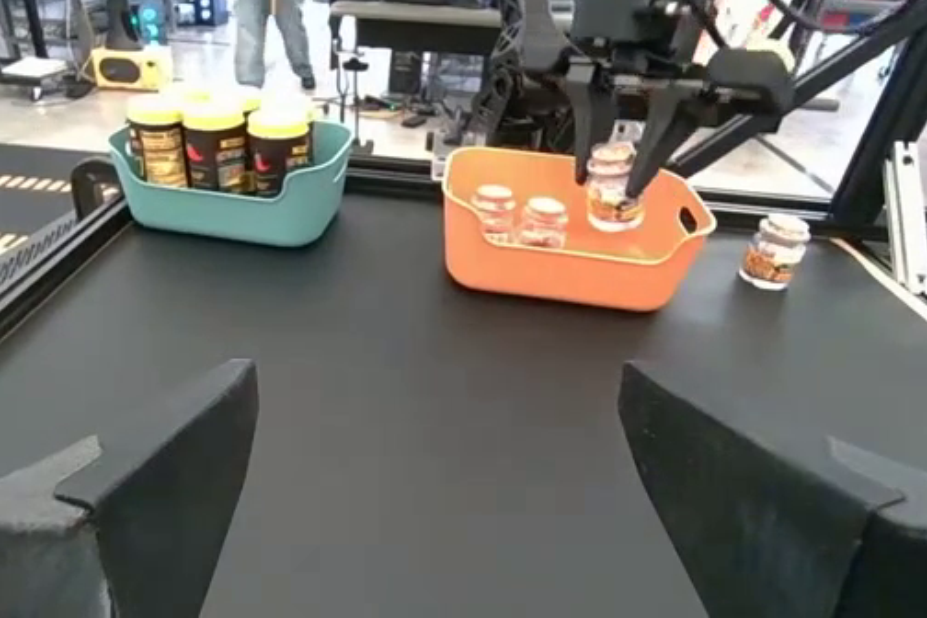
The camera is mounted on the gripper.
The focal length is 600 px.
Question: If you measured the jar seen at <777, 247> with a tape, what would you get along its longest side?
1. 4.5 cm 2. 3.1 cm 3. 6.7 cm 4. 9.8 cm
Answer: 3

